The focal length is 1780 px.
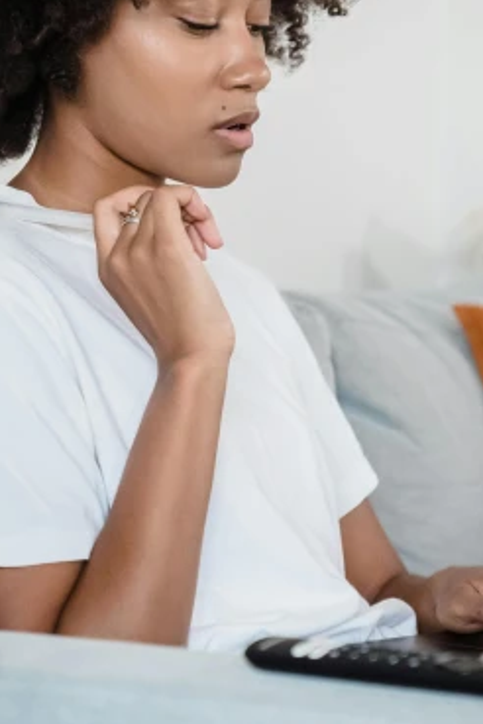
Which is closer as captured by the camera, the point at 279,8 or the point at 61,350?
the point at 61,350

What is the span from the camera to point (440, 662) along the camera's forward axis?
2.99 feet

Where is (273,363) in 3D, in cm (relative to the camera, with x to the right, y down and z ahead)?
(3, 0, 159)

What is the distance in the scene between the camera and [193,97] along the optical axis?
1.51 metres

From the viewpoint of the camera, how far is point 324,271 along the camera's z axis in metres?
2.78

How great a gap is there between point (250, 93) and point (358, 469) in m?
0.36

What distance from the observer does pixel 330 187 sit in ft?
9.08

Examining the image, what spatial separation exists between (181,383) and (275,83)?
4.55ft

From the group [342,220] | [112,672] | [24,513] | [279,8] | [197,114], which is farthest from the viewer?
[342,220]

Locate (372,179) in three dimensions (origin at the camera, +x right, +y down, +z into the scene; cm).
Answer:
(21, -30, 289)

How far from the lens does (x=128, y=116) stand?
1.52m

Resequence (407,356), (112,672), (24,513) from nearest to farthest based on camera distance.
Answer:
(112,672), (24,513), (407,356)

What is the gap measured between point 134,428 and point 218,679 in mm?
470

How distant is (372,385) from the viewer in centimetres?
208

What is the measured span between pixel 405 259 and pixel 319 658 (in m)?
2.09

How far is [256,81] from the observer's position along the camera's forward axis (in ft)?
5.02

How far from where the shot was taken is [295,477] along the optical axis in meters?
1.50

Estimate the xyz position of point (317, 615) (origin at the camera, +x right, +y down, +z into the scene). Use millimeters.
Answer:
(59, 198, 1397)

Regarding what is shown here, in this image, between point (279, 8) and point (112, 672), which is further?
point (279, 8)

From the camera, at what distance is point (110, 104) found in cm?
153

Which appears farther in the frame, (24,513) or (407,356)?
(407,356)

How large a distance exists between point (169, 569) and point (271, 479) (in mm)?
231

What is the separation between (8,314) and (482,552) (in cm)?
93
